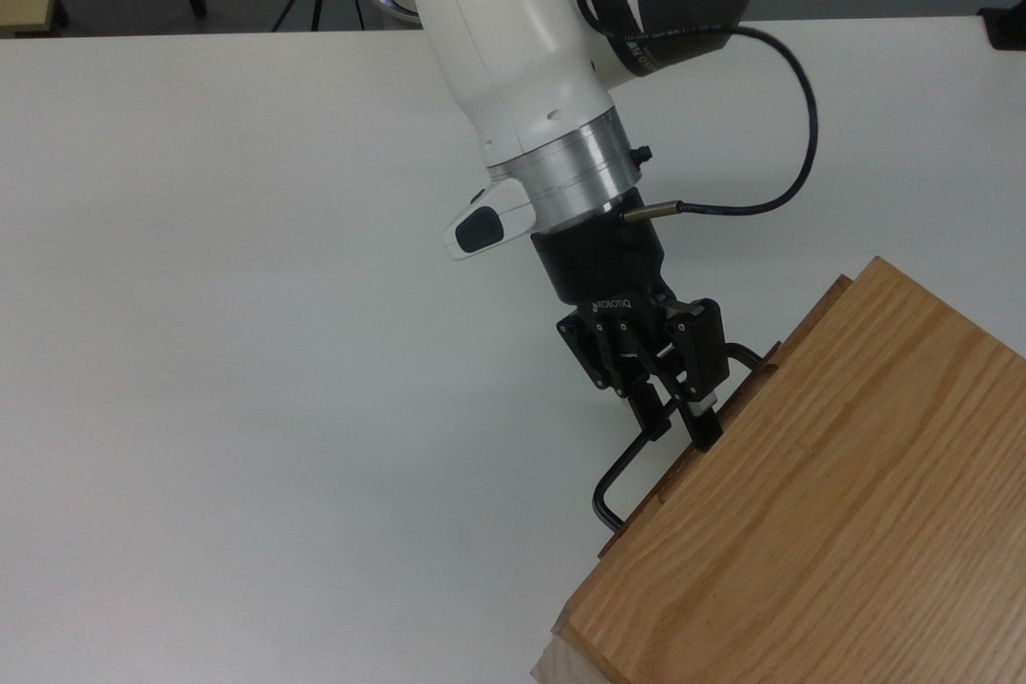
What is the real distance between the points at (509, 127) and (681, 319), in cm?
15.1
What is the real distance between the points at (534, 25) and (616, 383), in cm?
24.8
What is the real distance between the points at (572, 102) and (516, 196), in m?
0.06
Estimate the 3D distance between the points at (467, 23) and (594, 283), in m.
0.17
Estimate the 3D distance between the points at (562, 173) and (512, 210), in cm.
4.0
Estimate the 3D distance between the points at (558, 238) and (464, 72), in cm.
11.4
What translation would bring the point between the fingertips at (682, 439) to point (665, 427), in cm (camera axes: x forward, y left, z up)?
2.2, 0.8, 0.6
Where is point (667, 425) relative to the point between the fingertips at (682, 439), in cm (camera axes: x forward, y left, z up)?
2.3, 0.6, 0.8
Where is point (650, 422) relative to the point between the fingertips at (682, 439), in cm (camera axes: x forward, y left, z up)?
1.5, 2.0, 1.0
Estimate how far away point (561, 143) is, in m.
0.49
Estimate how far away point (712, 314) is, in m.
0.51
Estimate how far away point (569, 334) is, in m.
0.61
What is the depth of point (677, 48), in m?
0.54
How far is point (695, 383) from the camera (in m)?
0.52
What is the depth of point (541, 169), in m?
0.49
